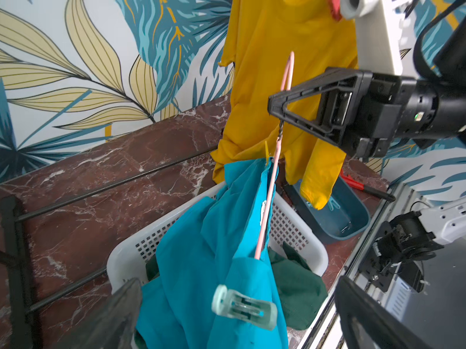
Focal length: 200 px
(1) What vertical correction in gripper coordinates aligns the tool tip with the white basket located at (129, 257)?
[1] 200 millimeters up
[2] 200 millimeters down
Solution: 2
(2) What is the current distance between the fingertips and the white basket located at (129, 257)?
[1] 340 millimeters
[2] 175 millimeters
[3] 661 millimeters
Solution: 1
